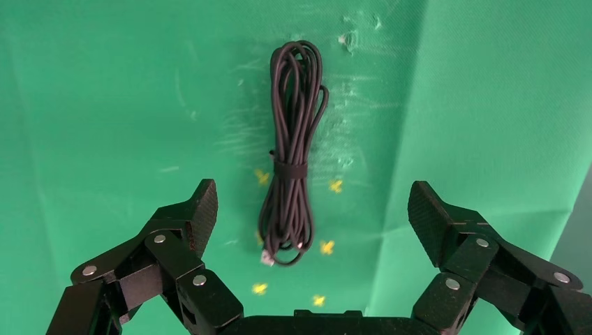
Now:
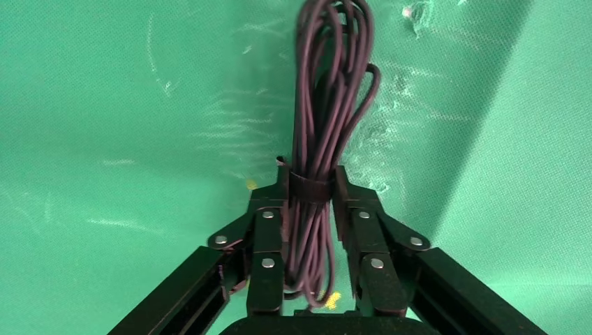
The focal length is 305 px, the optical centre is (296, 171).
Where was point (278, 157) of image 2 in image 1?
[270, 151]
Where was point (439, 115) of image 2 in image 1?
[378, 105]
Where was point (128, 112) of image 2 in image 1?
[170, 134]
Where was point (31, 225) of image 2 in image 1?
[118, 219]
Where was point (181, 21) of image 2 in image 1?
[196, 71]
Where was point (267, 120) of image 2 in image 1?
[261, 126]
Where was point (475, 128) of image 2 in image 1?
[405, 109]
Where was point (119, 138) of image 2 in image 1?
[167, 152]
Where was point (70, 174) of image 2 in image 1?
[139, 181]
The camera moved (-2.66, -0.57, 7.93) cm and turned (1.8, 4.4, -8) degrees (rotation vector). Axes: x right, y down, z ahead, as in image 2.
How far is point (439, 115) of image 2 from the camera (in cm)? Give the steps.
In image 1: (378, 105)
Lens distortion: small
Corrected for the turn = (378, 105) rotated by (-1.8, -4.4, 8) degrees = (360, 126)
Parallax in x = 360 − 439 = -79 px
Pixels from centre = 360 − 296 = 64 px
Depth = (focal length × move right − pixels from centre × move ahead) ÷ parallax = (305 × (-2.66) − 64 × 7.93) ÷ (-79) = (-811.3 − 507.52) ÷ (-79) = -1318.82 ÷ (-79) = 16.7 cm
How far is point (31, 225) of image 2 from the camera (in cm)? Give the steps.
In image 1: (118, 219)
Lens distortion: small
Corrected for the turn = (118, 219) rotated by (-1.8, -4.4, 8) degrees = (78, 203)
Parallax in x = 78 − 31 = 47 px
Pixels from centre = 78 − 296 = -218 px
Depth = (focal length × move right − pixels from centre × move ahead) ÷ parallax = (305 × (-2.66) − (-218) × 7.93) ÷ 47 = (-811.3 − (-1728.74)) ÷ 47 = 917.44 ÷ 47 = 19.5 cm
